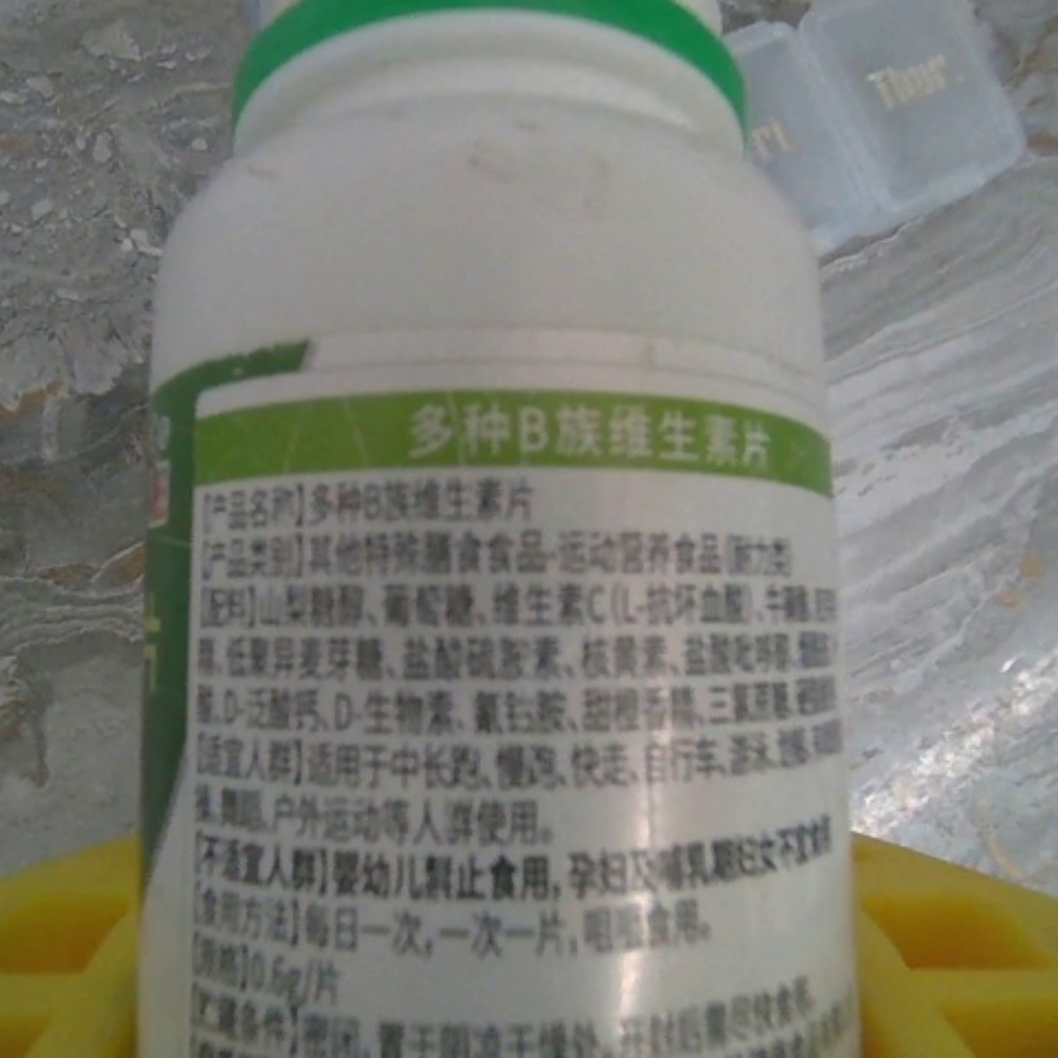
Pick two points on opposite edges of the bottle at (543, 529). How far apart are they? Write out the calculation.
True size: about 4.2 cm
Edge pixels: (150, 529), (834, 529)
Size in pixels = 834 - 150 = 684 px
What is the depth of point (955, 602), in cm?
16.4
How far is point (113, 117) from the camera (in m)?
0.163
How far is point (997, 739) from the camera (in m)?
0.162
